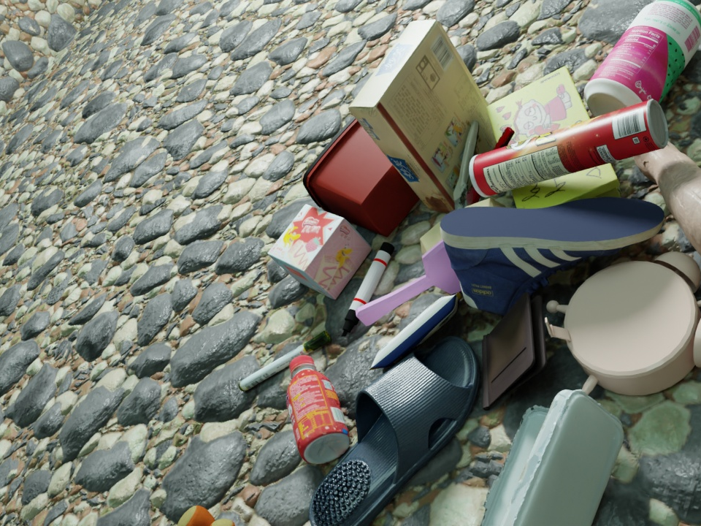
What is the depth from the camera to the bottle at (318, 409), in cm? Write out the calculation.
Edge pixels: (296, 356), (329, 462)
Actual size across the view ≈ 13.5 cm
Apparent size = sqrt((329 - 296)^2 + (462 - 356)^2) = 111 px
Focal length ≈ 670 px
Depth = focal length * actual size / apparent size = 670 * 13.5 / 111 = 81.5 cm
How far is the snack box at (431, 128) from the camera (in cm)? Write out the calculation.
Edge pixels: (415, 21), (448, 211)
Actual size across the view ≈ 25.7 cm
Apparent size = sqrt((448 - 415)^2 + (211 - 21)^2) = 193 px
Depth = focal length * actual size / apparent size = 670 * 25.7 / 193 = 89.2 cm
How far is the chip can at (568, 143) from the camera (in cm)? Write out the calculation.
Edge pixels: (471, 182), (666, 121)
Actual size across the view ≈ 22.2 cm
Apparent size = sqrt((666 - 471)^2 + (182 - 121)^2) = 204 px
Depth = focal length * actual size / apparent size = 670 * 22.2 / 204 = 72.9 cm
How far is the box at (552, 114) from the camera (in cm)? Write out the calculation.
Edge pixels: (557, 69), (615, 196)
Actual size across the view ≈ 17.5 cm
Apparent size = sqrt((615 - 557)^2 + (196 - 69)^2) = 140 px
Depth = focal length * actual size / apparent size = 670 * 17.5 / 140 = 83.8 cm
